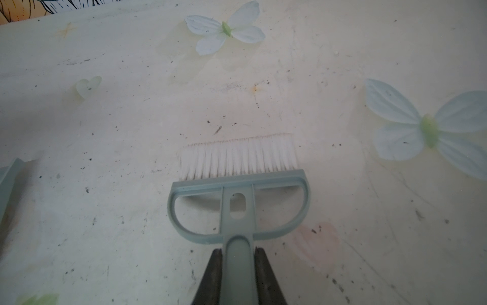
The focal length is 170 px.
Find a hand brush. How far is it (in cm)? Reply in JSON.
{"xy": [230, 167], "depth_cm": 15.1}
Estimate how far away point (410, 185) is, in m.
0.134
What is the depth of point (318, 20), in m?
0.213
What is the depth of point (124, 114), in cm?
19.0
